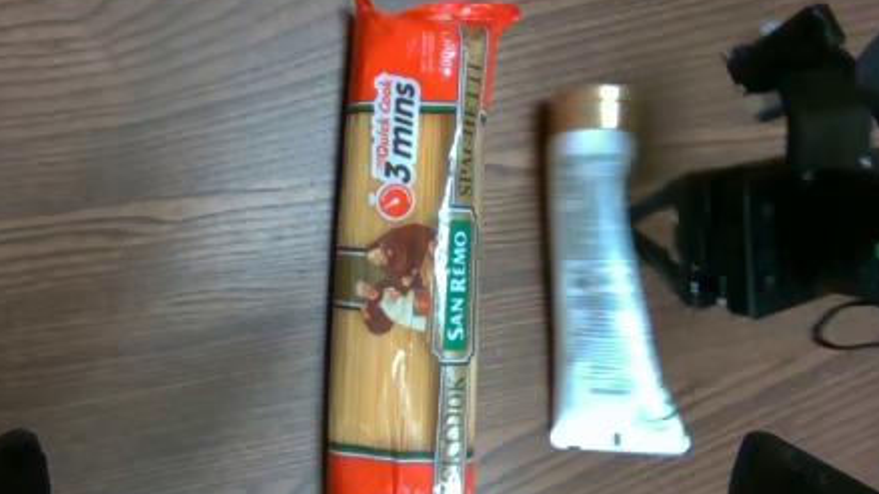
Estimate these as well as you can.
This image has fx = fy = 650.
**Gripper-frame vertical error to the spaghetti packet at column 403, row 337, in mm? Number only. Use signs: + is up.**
-120

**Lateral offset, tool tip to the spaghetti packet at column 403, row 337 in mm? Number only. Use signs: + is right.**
14

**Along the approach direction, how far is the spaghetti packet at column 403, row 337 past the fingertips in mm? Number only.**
207

